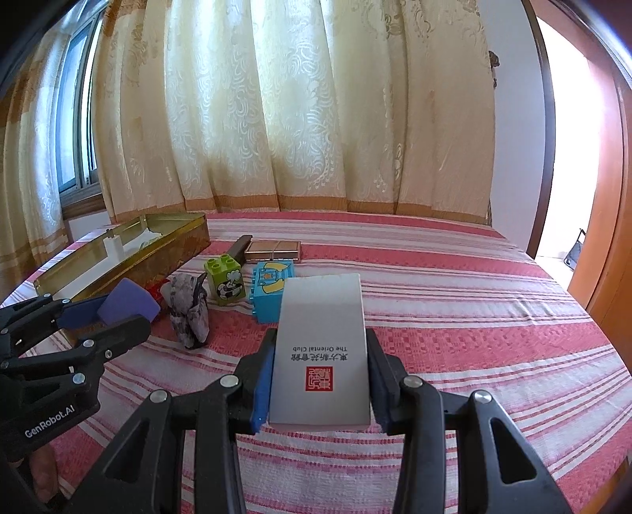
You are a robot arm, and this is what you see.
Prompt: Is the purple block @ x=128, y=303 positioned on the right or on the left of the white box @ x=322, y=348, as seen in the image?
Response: left

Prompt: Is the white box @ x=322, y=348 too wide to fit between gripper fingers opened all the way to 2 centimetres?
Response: yes

